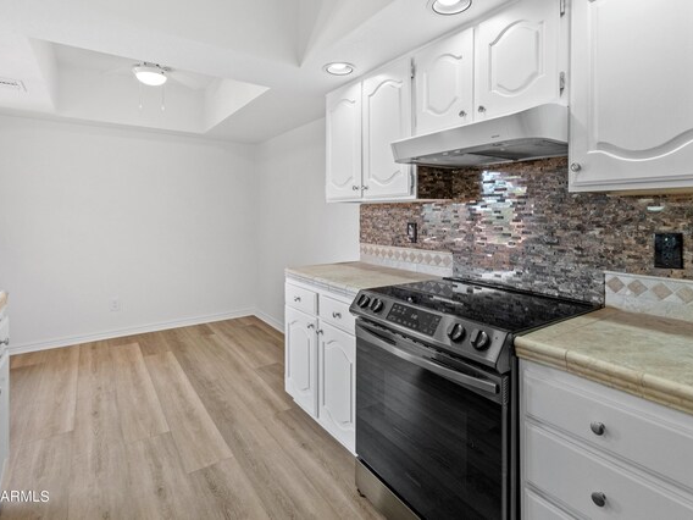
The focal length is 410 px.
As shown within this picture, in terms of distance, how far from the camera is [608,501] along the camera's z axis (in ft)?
3.42

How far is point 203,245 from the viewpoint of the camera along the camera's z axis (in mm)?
4843

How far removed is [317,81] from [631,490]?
2453 millimetres

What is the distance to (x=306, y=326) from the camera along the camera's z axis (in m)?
2.49

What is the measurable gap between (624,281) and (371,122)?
149 cm

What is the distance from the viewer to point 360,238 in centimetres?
315

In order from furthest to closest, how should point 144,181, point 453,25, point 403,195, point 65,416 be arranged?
point 144,181
point 65,416
point 403,195
point 453,25

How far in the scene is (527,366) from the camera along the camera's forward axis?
122cm

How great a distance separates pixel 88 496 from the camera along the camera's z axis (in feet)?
6.32

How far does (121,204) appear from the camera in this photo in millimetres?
4303

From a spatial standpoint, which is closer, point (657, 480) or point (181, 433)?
point (657, 480)

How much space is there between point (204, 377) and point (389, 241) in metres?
1.86

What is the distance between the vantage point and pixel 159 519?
1.78 meters

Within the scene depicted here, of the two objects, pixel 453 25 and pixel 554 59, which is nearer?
pixel 554 59

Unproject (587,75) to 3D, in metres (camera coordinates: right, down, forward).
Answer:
(0.80, -0.62, 1.34)

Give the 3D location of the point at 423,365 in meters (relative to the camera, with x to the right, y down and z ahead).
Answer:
(0.29, 0.39, 1.51)

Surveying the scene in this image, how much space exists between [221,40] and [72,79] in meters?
2.50

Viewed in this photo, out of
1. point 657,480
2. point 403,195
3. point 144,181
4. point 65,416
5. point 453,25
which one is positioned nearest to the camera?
point 657,480

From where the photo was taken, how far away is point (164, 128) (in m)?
4.23

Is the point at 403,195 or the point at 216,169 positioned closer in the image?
the point at 403,195

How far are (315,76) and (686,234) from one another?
6.60ft

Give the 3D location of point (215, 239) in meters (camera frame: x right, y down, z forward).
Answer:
(-1.58, -0.24, 4.92)

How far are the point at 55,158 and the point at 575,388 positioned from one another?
463 centimetres
